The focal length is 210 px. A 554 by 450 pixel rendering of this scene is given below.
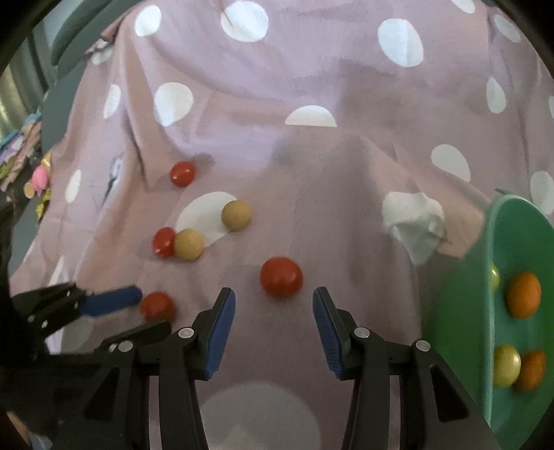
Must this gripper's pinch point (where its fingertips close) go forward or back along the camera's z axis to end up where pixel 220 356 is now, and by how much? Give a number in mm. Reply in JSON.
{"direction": "back", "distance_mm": 53}

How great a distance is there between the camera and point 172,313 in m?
0.14

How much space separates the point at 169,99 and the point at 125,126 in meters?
0.08

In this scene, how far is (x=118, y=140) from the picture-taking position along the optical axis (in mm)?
229

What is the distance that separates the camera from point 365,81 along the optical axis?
7.83 inches

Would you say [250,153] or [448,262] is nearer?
[448,262]

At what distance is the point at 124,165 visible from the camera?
20.9 centimetres

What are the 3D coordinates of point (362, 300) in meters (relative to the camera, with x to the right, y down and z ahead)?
(0.058, 0.043, 0.131)

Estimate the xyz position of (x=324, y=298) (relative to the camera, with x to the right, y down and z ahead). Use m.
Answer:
(0.025, 0.031, 0.104)

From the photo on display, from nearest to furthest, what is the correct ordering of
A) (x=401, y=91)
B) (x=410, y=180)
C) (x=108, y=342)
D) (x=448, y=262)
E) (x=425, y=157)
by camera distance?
(x=108, y=342), (x=448, y=262), (x=410, y=180), (x=401, y=91), (x=425, y=157)

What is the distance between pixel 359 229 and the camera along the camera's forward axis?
0.498 ft

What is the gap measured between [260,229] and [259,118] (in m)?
0.15

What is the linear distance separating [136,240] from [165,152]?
0.12 m

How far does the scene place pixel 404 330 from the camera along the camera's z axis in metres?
0.09

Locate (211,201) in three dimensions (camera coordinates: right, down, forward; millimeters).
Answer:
(-68, -37, 215)

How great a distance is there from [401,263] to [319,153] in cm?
14.4

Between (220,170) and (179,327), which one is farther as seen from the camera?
(220,170)

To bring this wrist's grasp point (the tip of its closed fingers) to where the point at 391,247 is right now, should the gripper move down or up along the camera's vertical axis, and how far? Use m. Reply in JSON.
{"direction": "up", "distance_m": 0.030}

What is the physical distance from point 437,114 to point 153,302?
1.286 ft

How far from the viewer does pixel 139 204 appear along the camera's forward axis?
22.5cm

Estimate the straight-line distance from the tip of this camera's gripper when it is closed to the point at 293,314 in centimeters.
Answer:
2.1

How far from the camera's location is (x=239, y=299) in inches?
5.87

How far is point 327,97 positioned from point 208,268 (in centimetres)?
24.8

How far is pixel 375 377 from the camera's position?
0.170 ft

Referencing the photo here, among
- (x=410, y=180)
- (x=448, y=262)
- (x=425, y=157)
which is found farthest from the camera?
(x=425, y=157)

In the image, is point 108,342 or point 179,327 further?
point 179,327

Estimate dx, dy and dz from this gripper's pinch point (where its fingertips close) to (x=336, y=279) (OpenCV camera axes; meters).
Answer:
(0.043, -0.006, 0.018)
